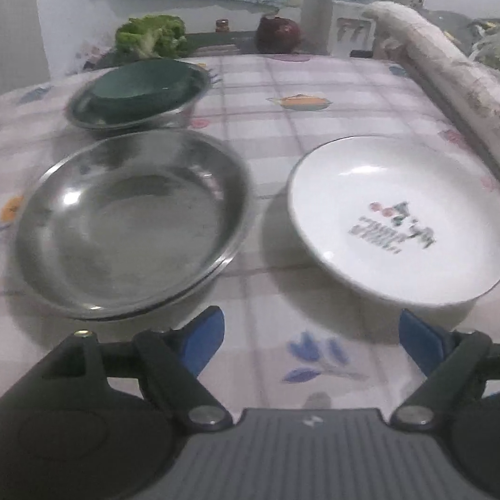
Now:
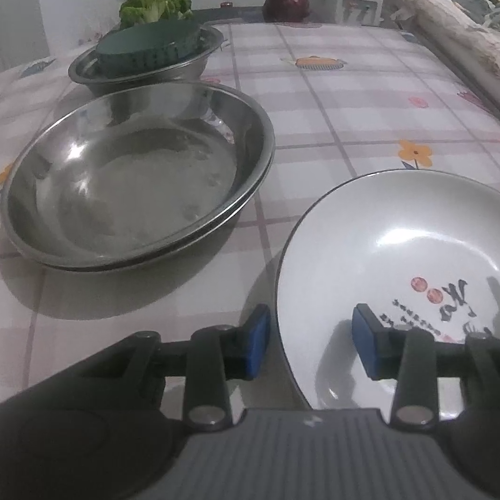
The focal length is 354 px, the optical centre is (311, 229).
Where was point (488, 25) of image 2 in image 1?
[474, 58]
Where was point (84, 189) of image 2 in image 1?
[83, 234]
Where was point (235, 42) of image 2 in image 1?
[226, 78]
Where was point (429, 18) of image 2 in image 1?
[417, 49]
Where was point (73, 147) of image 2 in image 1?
[71, 192]
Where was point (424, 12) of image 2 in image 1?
[412, 42]
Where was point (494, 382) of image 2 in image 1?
on the gripper
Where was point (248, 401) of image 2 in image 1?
hidden
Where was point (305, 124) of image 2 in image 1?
[288, 172]
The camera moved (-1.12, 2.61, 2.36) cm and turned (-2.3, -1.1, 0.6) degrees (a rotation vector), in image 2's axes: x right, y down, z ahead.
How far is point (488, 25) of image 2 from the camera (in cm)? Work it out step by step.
In image 1: (474, 58)
Lens distortion: too large to triangulate
Estimated depth ≈ 45.8 cm
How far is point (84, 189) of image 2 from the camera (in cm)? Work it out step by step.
In image 1: (83, 234)
Lens distortion: too large to triangulate
Estimated depth ≈ 22.2 cm
